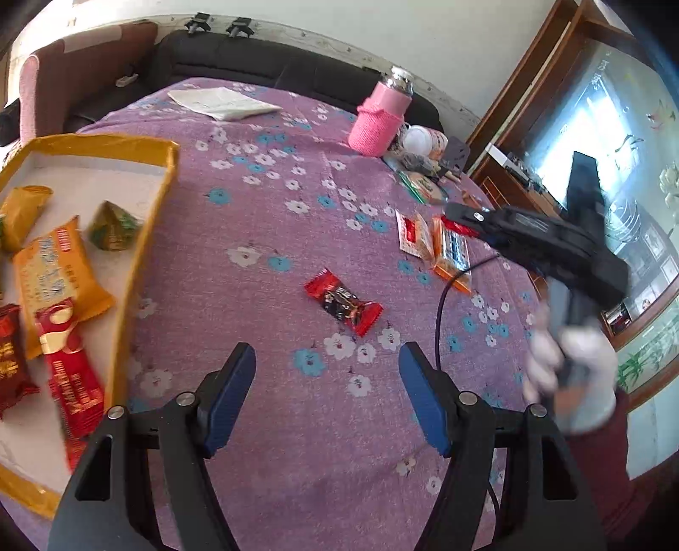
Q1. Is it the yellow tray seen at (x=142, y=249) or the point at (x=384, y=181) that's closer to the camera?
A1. The yellow tray seen at (x=142, y=249) is nearer.

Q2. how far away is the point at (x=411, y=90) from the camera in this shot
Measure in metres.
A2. 0.360m.

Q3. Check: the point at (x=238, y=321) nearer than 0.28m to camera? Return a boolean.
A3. true

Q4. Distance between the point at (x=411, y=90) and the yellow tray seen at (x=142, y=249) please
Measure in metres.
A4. It's about 0.469m.

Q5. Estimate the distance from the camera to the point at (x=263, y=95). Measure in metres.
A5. Somewhere near 0.493m.

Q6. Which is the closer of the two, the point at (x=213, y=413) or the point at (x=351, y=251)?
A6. The point at (x=213, y=413) is the nearer one.

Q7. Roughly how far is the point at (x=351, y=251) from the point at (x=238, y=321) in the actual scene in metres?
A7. roughly 0.142m

